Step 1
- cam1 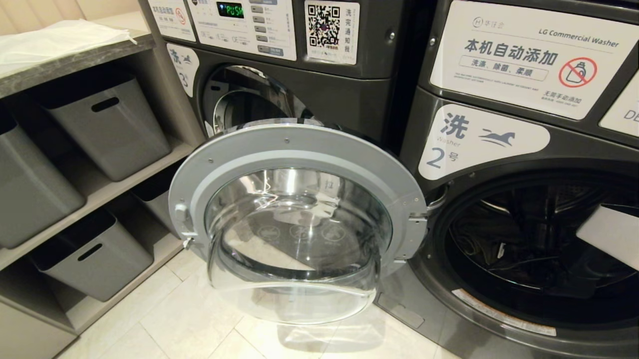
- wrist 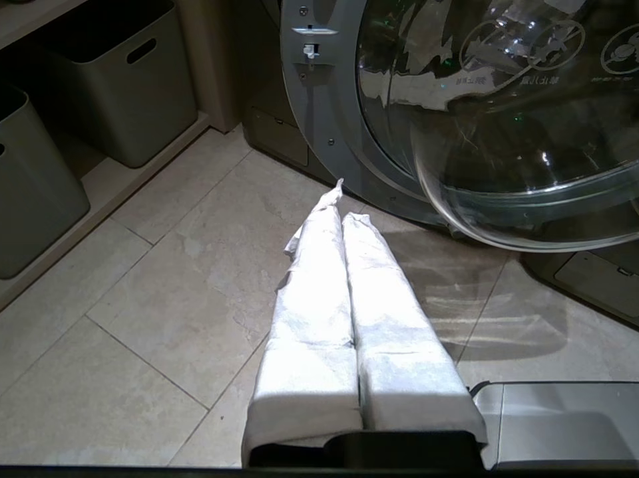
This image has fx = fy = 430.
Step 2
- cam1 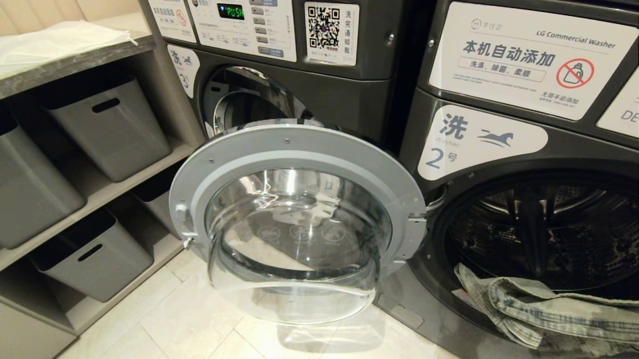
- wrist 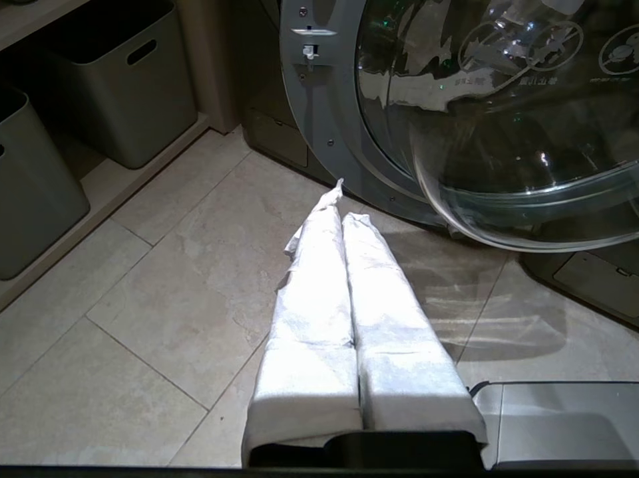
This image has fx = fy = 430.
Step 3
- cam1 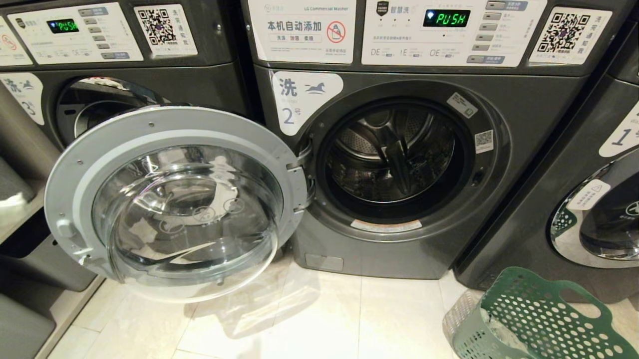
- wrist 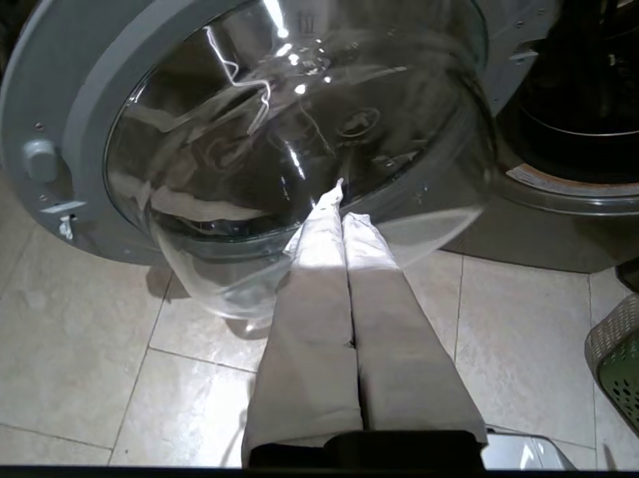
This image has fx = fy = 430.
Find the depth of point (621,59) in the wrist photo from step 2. About 0.473 m
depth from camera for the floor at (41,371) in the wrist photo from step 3 About 0.899 m
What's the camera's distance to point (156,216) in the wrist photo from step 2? About 1.050 m
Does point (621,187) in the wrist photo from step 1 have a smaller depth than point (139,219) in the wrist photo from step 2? Yes
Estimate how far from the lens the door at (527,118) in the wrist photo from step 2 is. About 0.536 m
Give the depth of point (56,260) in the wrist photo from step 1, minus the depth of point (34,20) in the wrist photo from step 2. 0.272 m
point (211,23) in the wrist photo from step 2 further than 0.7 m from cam Yes
